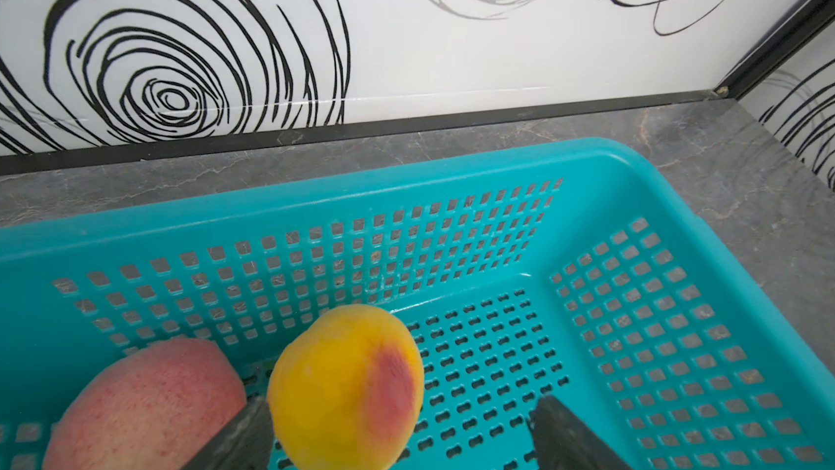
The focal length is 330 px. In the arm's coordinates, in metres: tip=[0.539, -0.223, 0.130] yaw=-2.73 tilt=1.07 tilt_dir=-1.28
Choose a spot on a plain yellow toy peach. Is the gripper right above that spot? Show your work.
Plain yellow toy peach: pixel (346, 381)
Where the gripper would land: (376, 426)
Offset right in the image ≈ -0.013 m
Offset up in the image ≈ 0.015 m
Image right, in the arm's axes = (cos(yaw), sin(yaw)) = (cos(-2.73), sin(-2.73)) = (-0.916, -0.400)
Image up, in the arm's axes = (-sin(yaw), cos(yaw)) = (0.400, -0.916)
Move = offset right × image right + offset up × image up = -0.013 × (-0.916, -0.400) + 0.015 × (0.400, -0.916) = (0.018, -0.009) m
Goal = tip + move = (0.539, -0.223) + (0.018, -0.009) = (0.557, -0.232) m
Length of the move = √(0.018² + (-0.009)²) = 0.02012 m
Lined up (within 0.02 m)? 0.02012 ≥ 0.02, so no
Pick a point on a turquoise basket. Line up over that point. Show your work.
Turquoise basket: pixel (557, 280)
Where the gripper would land: (376, 426)
Offset right in the image ≈ 0.142 m
Offset up in the image ≈ 0.094 m
Image right, in the arm's axes = (cos(yaw), sin(yaw)) = (cos(-2.73), sin(-2.73)) = (-0.916, -0.400)
Image up, in the arm's axes = (-sin(yaw), cos(yaw)) = (0.400, -0.916)
Move = offset right × image right + offset up × image up = 0.142 × (-0.916, -0.400) + 0.094 × (0.400, -0.916) = (-0.092, -0.143) m
Goal = tip + move = (0.539, -0.223) + (-0.092, -0.143) = (0.447, -0.366) m
Length of the move = √((-0.092)² + (-0.143)²) = 0.170 m
Lined up to begin with (within 0.02 m)? 0.170 ≥ 0.02, so no
